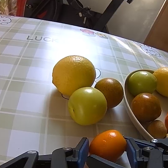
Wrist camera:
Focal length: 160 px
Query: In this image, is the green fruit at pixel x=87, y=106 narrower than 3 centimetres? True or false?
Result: False.
